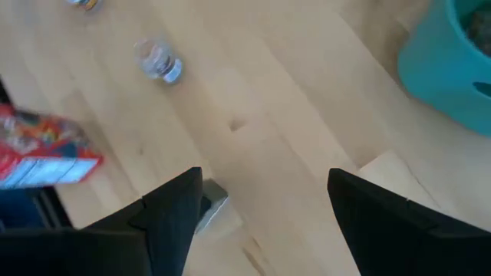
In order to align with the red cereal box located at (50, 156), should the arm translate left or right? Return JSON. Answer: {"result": "left"}
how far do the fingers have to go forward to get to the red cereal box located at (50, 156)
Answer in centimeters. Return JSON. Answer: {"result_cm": 12}
